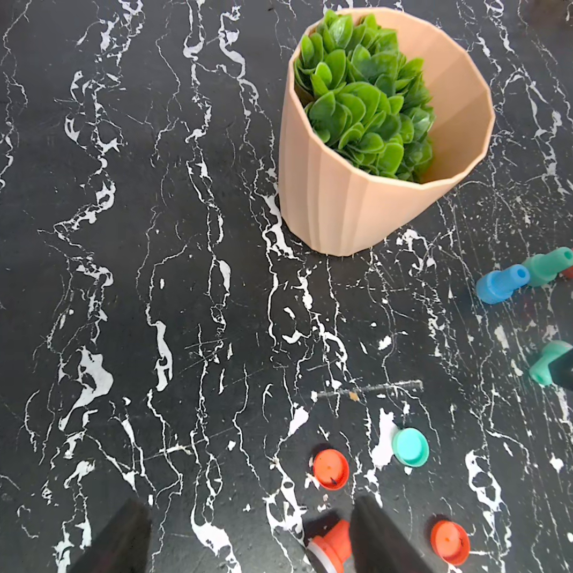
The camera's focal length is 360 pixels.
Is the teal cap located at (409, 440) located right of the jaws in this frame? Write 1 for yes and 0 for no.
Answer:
1
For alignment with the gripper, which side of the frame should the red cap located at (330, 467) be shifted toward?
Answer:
left
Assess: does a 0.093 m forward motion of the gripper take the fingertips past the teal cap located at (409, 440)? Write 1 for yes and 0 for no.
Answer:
0
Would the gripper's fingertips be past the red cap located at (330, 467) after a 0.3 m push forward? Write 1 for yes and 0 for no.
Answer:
1
